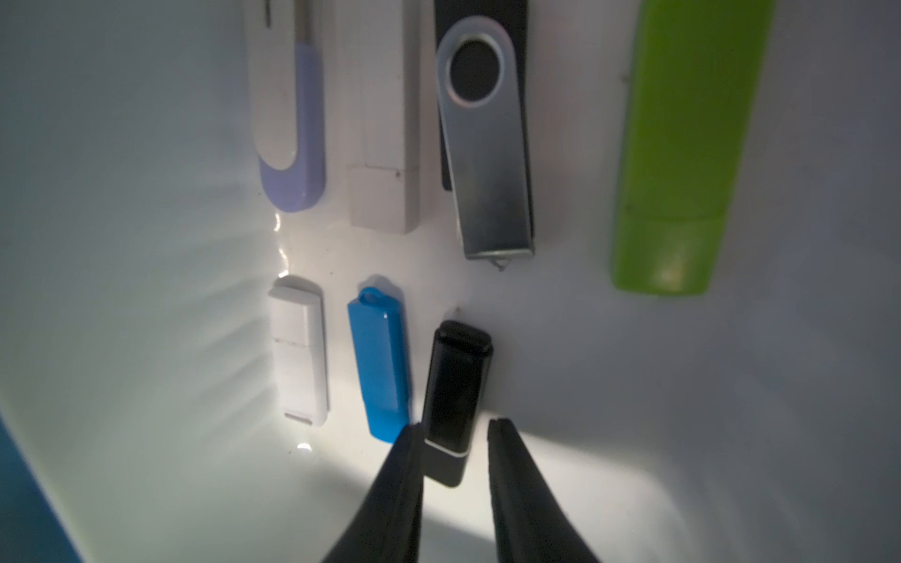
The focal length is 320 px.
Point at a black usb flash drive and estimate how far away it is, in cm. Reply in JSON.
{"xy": [456, 385], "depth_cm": 9.2}
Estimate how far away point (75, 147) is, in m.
0.071
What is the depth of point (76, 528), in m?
0.089
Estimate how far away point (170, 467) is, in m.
0.106
